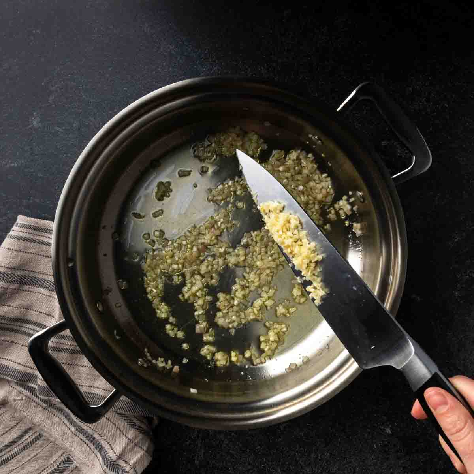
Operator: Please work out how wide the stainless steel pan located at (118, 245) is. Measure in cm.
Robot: It measures about 29cm.
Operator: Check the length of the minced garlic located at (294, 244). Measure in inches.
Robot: It's about 3in long.
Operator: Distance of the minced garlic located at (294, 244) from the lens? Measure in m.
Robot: Roughly 0.57m.
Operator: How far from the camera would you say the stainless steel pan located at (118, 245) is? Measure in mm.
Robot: 608mm.
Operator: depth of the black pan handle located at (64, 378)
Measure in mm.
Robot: Around 536mm.
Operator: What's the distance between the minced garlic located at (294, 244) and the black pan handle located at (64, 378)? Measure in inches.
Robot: That's roughly 8in.
